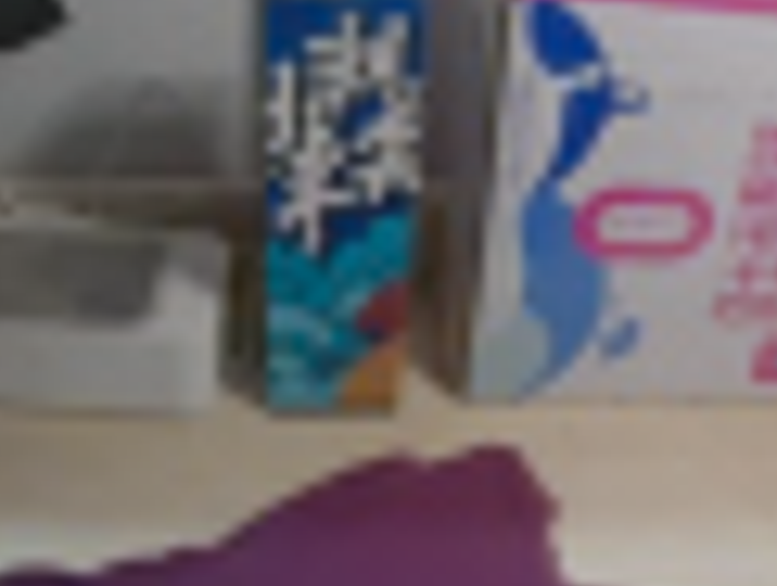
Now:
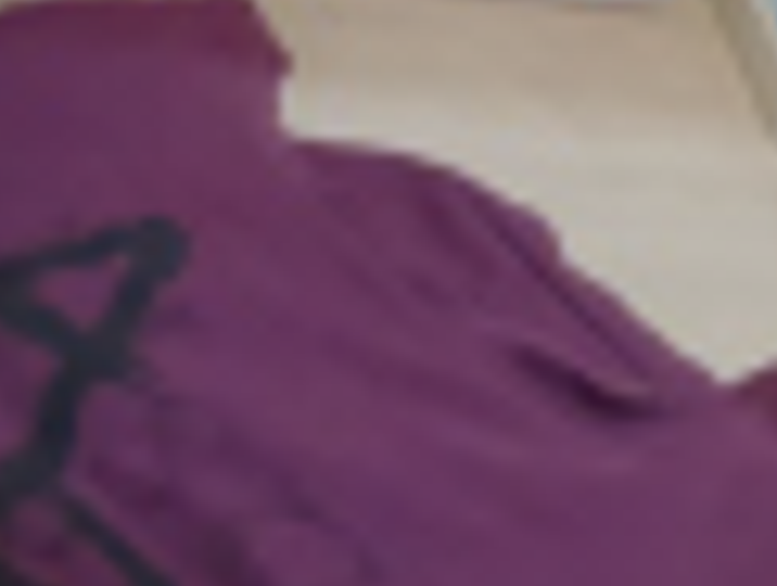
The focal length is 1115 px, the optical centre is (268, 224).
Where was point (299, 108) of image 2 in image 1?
[573, 556]
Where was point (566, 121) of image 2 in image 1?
[776, 530]
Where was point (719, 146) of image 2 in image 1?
out of view
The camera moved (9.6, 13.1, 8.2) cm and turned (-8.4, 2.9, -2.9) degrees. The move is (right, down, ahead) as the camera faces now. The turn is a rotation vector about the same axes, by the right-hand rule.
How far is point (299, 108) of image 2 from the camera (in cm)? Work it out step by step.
In image 1: (573, 556)
Lens distortion: too large to triangulate
Depth by eye ≈ 43.1 cm
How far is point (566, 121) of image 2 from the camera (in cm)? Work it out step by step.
In image 1: (776, 530)
Lens distortion: too large to triangulate
Depth by eye ≈ 44.1 cm
